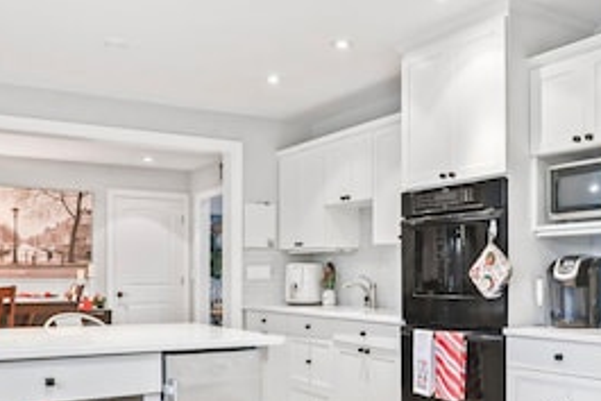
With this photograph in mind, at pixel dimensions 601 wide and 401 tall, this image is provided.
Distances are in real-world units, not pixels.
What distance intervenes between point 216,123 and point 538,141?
2.90 metres

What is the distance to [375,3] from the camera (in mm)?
3531

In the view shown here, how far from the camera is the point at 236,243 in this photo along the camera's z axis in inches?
218

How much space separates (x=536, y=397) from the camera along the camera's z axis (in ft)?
10.0

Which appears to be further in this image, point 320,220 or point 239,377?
point 320,220

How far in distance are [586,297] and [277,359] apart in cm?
264

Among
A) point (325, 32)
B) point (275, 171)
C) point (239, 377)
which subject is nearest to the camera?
point (239, 377)

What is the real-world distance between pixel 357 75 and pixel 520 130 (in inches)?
62.3

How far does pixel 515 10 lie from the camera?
3.46m

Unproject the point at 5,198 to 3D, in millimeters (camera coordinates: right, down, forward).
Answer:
(-3155, 3, 7785)

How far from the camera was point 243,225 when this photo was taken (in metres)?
5.55

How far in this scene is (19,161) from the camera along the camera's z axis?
7.91 m

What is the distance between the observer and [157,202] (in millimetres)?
8472

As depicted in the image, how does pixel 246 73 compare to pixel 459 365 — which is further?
pixel 246 73

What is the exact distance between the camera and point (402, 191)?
4.02 m

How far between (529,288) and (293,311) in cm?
199

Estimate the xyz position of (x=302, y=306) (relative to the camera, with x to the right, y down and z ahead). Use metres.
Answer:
(0.03, 0.83, 5.32)

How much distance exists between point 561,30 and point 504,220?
1.08 m

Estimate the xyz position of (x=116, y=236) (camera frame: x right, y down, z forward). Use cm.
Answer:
(-210, 44, 821)

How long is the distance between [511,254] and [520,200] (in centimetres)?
28

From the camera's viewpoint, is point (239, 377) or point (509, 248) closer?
point (239, 377)

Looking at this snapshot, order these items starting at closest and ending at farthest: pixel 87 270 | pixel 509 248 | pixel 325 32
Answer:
pixel 509 248 < pixel 325 32 < pixel 87 270

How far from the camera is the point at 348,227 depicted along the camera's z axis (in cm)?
522
